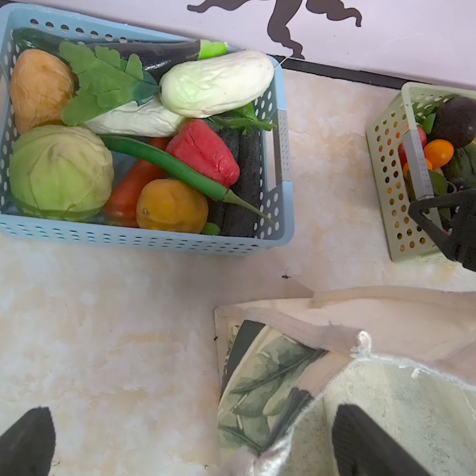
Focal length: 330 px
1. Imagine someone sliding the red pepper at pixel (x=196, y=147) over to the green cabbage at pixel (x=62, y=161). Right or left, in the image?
Left
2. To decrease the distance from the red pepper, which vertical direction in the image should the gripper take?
Up
